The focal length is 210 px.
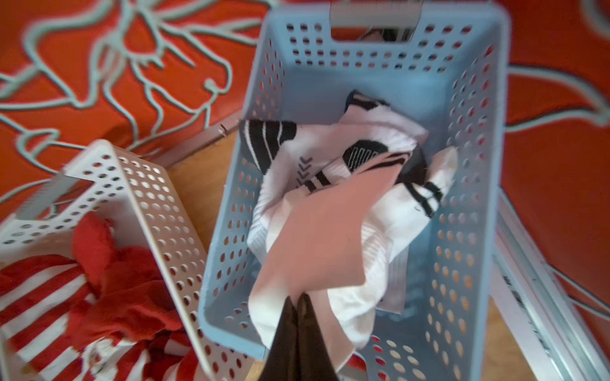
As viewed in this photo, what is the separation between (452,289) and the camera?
0.576ft

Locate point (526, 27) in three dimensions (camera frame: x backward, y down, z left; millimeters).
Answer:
(-171, -118, -184)

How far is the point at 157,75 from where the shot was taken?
0.229 m

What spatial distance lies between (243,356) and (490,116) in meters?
0.307

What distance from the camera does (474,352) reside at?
5.56 inches

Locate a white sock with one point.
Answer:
(317, 237)

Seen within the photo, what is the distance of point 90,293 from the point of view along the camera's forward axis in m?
0.254

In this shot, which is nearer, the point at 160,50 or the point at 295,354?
the point at 295,354

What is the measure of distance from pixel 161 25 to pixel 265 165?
14.8 centimetres

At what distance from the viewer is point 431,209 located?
187mm

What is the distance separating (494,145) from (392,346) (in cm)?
18.1

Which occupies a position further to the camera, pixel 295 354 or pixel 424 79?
pixel 424 79

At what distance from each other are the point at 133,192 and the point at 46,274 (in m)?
0.159

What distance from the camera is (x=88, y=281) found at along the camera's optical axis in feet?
0.851

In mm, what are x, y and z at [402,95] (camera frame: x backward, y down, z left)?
(-252, -99, -123)

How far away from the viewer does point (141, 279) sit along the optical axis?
234 millimetres

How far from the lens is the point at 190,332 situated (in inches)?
7.24

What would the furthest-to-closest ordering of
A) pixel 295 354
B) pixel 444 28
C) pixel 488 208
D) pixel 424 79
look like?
pixel 424 79, pixel 444 28, pixel 488 208, pixel 295 354
